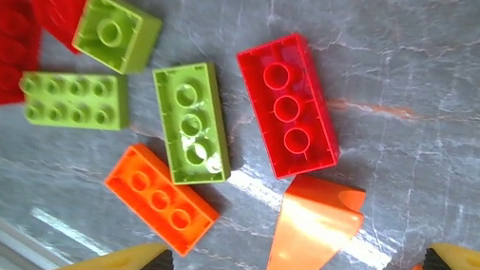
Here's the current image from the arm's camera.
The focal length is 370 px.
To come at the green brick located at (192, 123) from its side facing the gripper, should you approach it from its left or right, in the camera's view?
right
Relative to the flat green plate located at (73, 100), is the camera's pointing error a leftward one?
no
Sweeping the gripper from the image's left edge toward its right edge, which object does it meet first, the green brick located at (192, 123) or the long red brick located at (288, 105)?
the green brick
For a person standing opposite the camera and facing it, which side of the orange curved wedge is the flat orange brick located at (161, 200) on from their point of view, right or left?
right
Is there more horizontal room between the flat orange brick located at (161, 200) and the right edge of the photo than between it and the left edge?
yes
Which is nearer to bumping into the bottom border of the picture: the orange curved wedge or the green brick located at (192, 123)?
the orange curved wedge
